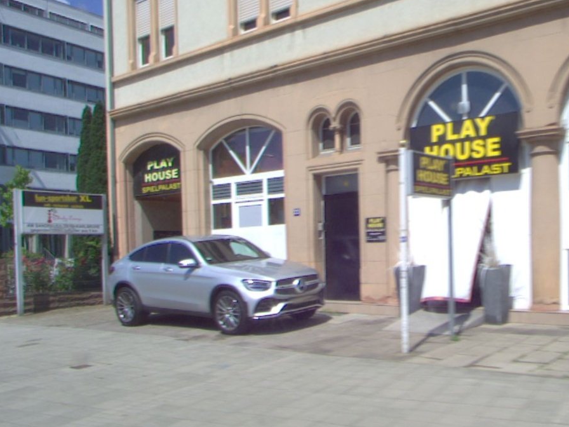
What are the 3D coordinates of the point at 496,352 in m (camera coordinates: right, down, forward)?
(2.64, 1.66, 7.42)

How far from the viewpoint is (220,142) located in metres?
15.4

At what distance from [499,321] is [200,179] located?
852 centimetres

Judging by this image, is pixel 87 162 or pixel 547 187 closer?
pixel 547 187

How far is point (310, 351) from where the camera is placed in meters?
8.54

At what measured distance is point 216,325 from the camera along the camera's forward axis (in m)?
11.5

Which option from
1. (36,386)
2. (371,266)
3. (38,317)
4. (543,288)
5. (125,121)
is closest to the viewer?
(36,386)

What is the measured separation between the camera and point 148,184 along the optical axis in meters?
17.5

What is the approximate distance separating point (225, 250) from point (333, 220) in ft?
7.28

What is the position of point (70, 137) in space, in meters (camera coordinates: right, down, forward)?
(-18.14, -6.15, 58.97)

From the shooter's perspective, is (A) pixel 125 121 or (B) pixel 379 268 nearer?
(B) pixel 379 268

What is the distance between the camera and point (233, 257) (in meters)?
12.7

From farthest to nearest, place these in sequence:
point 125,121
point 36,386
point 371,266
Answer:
point 125,121 → point 371,266 → point 36,386

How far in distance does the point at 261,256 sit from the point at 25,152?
48.9 metres

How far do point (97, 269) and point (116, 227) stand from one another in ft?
3.98

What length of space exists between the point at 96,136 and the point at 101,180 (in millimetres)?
1175

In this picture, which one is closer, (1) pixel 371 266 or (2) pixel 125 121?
(1) pixel 371 266

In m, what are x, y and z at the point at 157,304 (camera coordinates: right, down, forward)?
(-2.27, 1.60, 11.88)

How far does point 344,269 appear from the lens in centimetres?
1249

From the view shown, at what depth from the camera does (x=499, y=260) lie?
9.43 m

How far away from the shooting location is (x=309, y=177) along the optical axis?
42.3 ft

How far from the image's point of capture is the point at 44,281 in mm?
17087

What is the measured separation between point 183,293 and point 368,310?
3327mm
